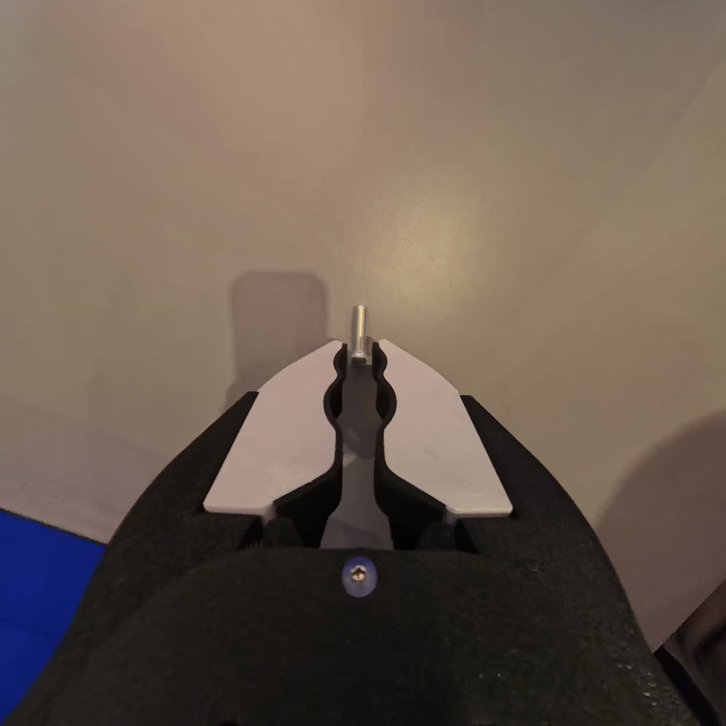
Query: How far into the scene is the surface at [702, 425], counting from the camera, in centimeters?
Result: Somewhere near 18cm.
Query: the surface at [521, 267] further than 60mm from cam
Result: yes
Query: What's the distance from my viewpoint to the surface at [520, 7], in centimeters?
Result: It's about 13cm away.
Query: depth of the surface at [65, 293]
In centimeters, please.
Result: Its depth is about 16cm.
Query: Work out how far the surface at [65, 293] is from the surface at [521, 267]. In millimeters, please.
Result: Straight line: 235mm.
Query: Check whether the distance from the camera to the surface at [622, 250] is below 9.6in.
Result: yes
